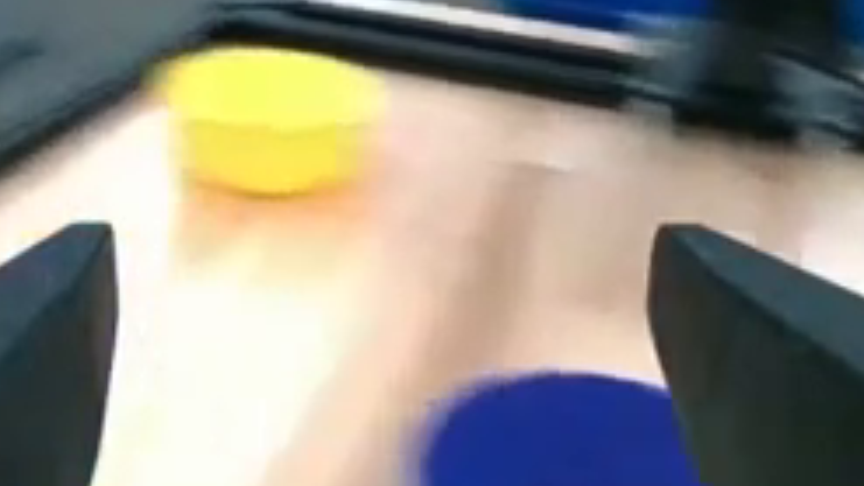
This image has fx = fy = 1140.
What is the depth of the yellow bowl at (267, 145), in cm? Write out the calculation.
Real size ≈ 10.8 cm
Edge pixels: (173, 122), (372, 122)
Size in pixels = 372 - 173 = 199 px
Distance from the camera = focal length · real size / size in pixels = 1140 · 10.8 / 199 = 61.9 cm
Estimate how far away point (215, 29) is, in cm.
85.1
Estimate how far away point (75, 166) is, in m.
0.62
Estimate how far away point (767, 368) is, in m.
0.09
